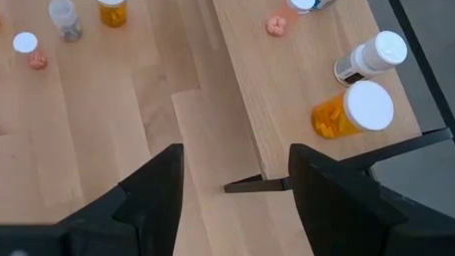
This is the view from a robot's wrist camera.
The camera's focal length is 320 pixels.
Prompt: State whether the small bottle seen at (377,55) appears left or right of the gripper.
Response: Right

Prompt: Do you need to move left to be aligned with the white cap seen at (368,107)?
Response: No

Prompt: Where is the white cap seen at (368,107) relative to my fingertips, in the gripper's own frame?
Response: Right: 13.2 centimeters, then down: 3.9 centimeters, then forward: 16.2 centimeters

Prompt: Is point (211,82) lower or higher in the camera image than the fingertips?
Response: Higher

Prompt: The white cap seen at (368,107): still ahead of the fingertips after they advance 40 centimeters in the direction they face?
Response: No

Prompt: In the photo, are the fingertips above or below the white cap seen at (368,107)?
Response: Below

